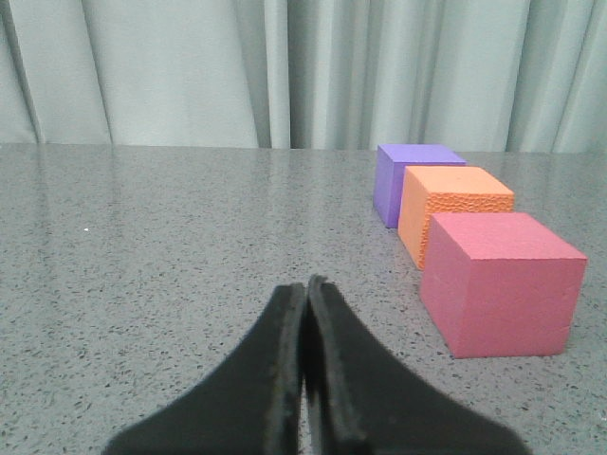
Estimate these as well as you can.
breadth of the pinkish-red foam cube - 8.6cm
